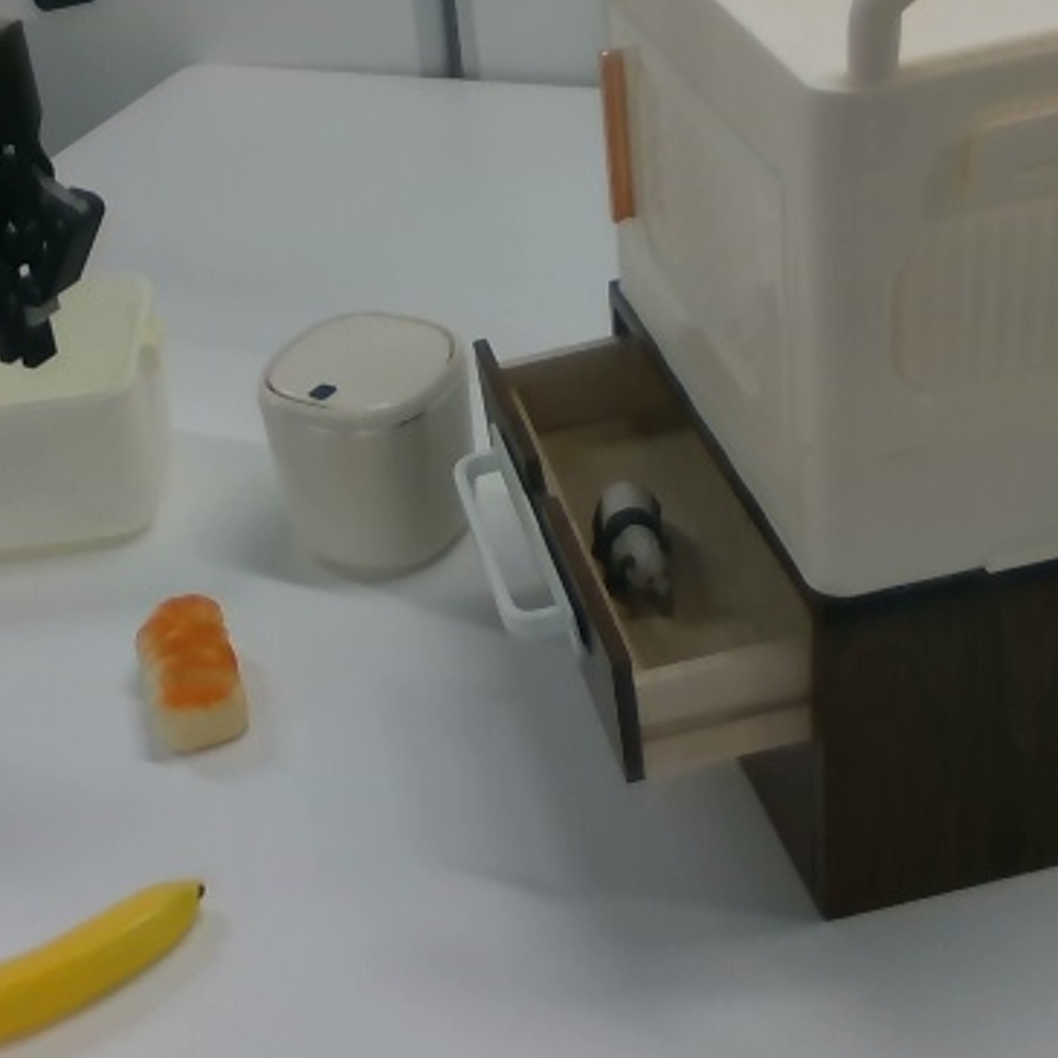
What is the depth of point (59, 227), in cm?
86.2
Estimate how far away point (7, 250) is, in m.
0.884
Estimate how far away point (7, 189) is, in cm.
86.8
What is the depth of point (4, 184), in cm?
86.7
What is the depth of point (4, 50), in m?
0.835
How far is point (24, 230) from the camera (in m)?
0.885
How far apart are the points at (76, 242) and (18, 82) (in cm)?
8.2
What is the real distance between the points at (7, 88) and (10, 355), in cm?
15.5
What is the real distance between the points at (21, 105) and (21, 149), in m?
0.021
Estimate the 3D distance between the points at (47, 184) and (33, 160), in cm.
1.3
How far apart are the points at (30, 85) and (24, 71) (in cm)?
0.9
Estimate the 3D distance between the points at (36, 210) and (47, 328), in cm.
6.7
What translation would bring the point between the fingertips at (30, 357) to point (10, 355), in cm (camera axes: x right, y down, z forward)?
-1.0, -0.1, -0.3
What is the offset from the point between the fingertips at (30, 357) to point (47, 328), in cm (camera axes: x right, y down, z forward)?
1.3, -1.4, -2.1
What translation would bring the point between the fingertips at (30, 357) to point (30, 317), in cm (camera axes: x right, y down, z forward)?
0.6, -1.9, -2.7
